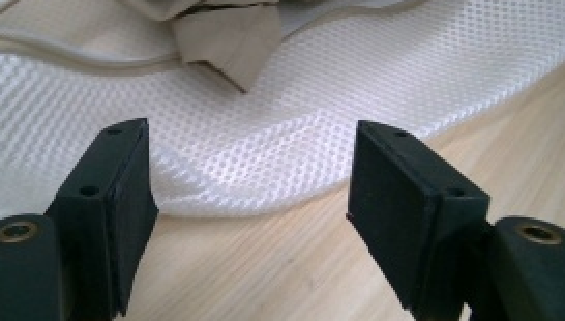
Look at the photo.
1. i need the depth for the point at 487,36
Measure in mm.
243 mm.
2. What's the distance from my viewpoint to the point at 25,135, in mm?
131 mm.
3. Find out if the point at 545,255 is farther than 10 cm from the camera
No.
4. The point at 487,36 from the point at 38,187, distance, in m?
0.223 m.
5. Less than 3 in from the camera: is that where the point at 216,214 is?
No.
